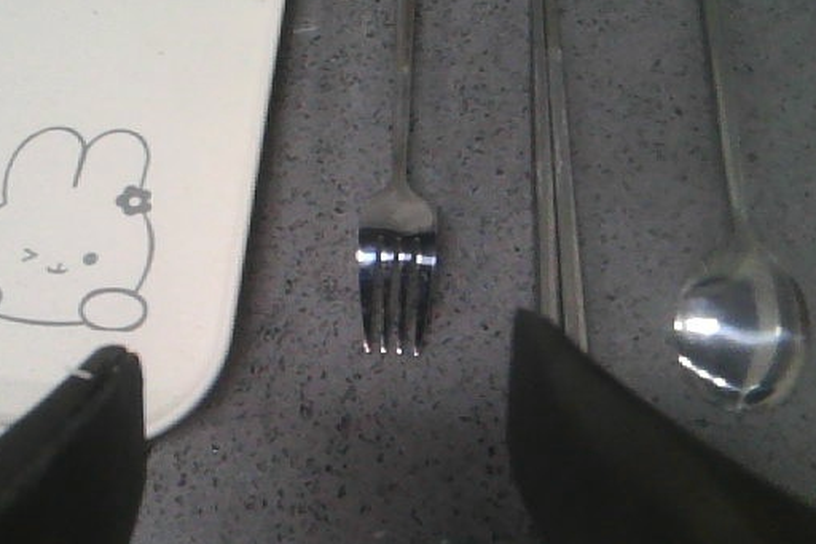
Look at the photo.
Quick one: fingertip distance to the slim silver fork at column 400, row 249? A rough figure will do. roughly 130 mm
Is the cream rectangular tray at column 51, row 8 right of the gripper or left of it? left
If the end effector travels 99 mm straight along where it's pointed, does it stop short of the cream rectangular tray at column 51, row 8? yes
